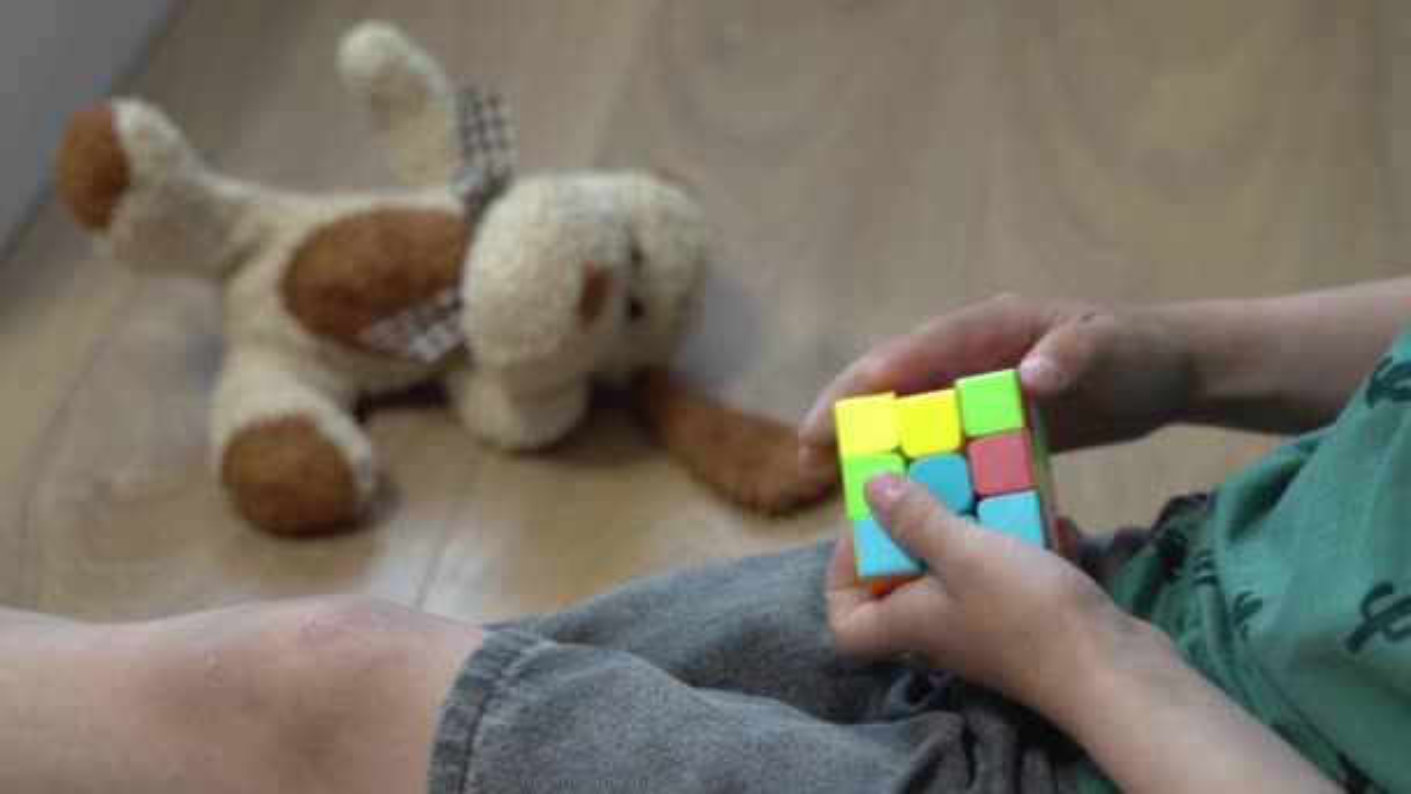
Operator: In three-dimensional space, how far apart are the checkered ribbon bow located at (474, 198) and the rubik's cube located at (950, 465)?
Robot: 0.304 m
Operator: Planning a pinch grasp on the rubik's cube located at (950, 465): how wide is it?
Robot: 0.053 m
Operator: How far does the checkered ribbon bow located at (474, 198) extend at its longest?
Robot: 0.111 m
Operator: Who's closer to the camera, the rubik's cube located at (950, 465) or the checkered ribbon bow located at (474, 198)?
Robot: The rubik's cube
